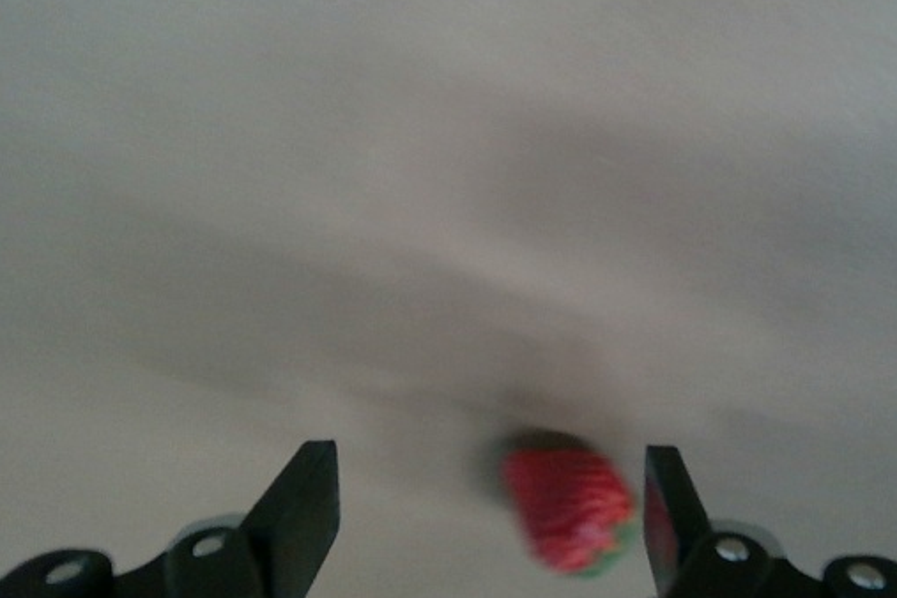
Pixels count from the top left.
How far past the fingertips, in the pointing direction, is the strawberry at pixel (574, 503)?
1 centimeter.
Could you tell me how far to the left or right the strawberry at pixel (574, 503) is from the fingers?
Right 2 centimeters.
